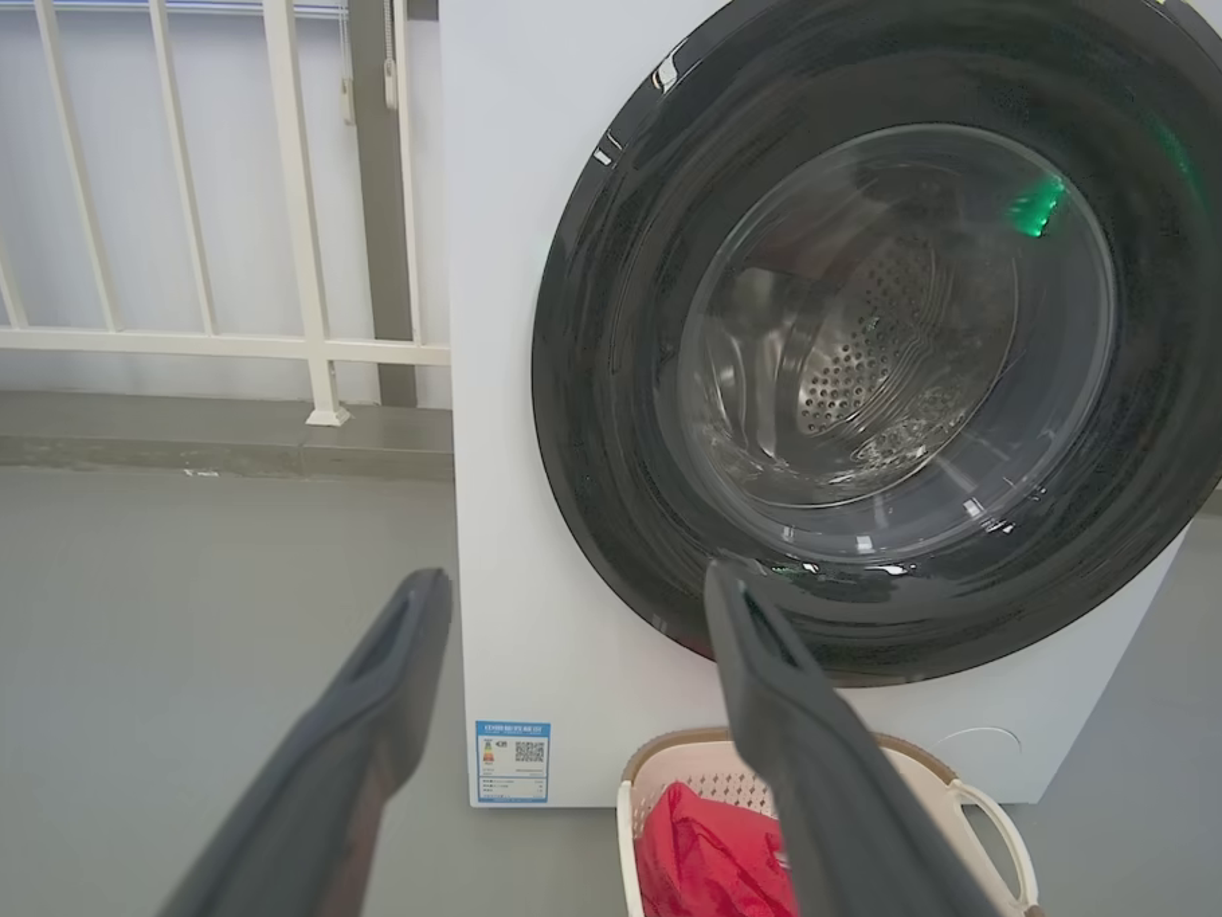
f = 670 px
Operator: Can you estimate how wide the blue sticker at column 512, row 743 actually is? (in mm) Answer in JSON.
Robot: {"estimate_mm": 62}
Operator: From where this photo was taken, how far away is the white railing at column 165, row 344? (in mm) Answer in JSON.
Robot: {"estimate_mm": 1066}
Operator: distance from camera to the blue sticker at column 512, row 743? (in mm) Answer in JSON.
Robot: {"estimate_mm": 557}
